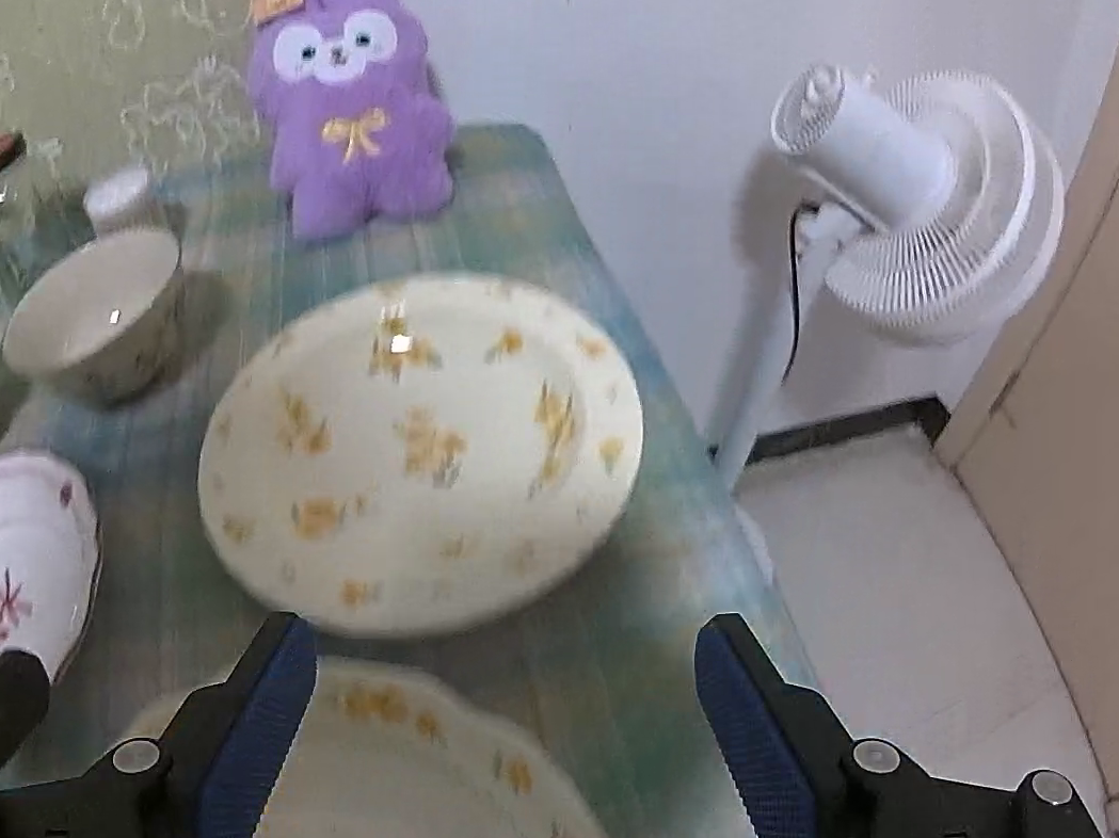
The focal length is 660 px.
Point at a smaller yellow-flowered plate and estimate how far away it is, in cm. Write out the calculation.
Location: (433, 447)
Edges: (200, 506), (640, 405)
Apparent span = √((640 - 200)² + (506 - 405)²) = 451 px
Physical span ≈ 20.1 cm
Distance = focal length · physical span / apparent span = 660 · 20.1 / 451 = 29.4 cm
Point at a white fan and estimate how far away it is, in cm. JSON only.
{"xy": [931, 235], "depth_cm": 45.4}
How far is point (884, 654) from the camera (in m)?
0.921
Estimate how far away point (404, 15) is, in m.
0.402
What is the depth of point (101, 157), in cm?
46.9
